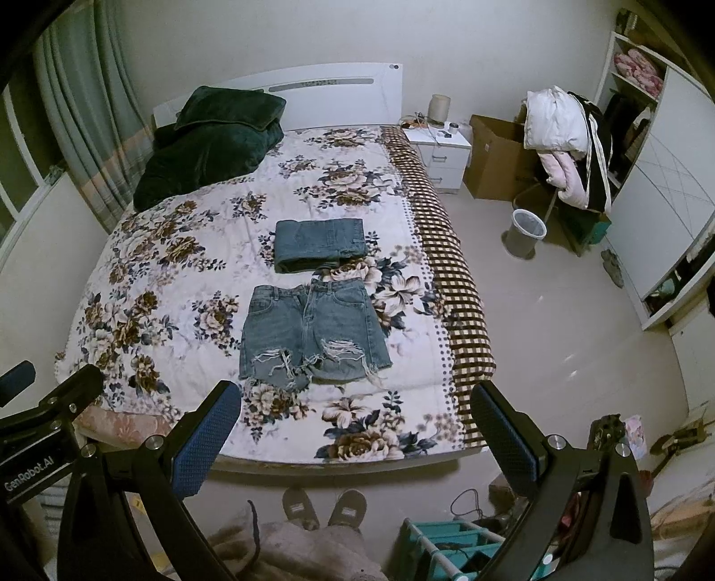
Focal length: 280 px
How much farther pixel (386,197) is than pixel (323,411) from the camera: 423 millimetres.
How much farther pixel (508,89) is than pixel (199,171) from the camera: 215 millimetres.
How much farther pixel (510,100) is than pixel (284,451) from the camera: 852 millimetres.
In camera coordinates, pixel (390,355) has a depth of 754 millimetres.
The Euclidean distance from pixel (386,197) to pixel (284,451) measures 1030 millimetres.
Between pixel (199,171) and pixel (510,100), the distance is 2290 millimetres.
